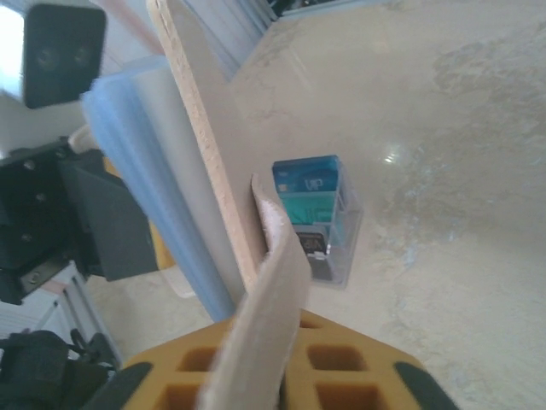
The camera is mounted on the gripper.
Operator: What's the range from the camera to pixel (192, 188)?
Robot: About 8.4 cm.
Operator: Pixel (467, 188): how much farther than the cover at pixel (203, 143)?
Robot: About 25.0 cm.
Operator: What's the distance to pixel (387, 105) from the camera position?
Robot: About 44.1 cm.
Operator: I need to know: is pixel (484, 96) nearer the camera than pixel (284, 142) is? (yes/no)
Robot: Yes.
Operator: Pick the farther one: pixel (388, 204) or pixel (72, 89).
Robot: Pixel (388, 204).
